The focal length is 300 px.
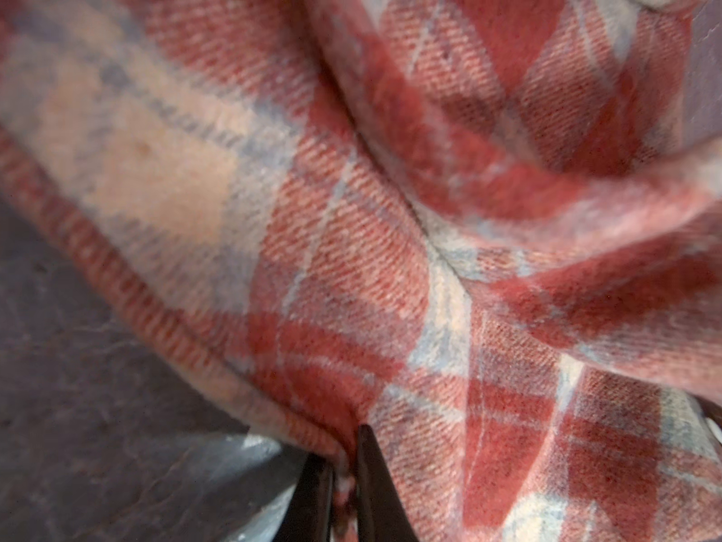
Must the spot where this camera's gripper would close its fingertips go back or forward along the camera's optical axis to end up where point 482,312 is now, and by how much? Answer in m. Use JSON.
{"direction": "forward", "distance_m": 0.020}

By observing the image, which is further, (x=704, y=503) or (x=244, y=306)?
(x=704, y=503)

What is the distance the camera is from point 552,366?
0.131 meters

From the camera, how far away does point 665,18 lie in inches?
5.47

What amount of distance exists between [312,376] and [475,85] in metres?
0.085

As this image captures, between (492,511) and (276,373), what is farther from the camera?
(492,511)

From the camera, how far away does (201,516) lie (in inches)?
3.11

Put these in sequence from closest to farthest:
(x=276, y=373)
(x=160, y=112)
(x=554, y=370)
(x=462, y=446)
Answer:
(x=160, y=112), (x=276, y=373), (x=462, y=446), (x=554, y=370)

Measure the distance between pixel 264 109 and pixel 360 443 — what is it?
0.080 meters

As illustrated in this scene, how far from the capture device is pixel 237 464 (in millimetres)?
83

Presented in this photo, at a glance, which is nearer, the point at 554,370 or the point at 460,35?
the point at 460,35

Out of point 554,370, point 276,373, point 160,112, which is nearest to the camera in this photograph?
point 160,112

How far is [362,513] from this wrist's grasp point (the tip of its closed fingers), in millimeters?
24

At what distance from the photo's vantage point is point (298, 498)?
6.6 cm

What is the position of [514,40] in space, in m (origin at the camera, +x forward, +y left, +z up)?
(0.087, -0.043, 0.060)

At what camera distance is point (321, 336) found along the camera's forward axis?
0.081 metres

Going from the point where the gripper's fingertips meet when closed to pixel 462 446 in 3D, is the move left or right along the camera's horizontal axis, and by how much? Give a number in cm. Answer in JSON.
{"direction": "right", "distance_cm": 4.2}

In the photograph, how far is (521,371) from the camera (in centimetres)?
12.4

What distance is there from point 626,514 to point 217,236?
8.22 inches

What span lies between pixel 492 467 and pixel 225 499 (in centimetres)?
9.7

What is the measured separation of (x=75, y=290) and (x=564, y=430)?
18.3cm

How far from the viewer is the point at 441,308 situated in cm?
10.1

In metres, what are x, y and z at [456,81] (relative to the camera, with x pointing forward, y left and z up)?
(0.080, -0.025, 0.046)

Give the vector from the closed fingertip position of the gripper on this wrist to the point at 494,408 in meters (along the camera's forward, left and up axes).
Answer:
(0.026, -0.057, 0.001)

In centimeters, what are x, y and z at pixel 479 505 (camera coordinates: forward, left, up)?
(12.0, -4.5, -8.4)

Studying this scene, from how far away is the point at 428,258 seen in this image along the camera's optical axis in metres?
0.096

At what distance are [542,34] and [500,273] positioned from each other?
0.068 meters
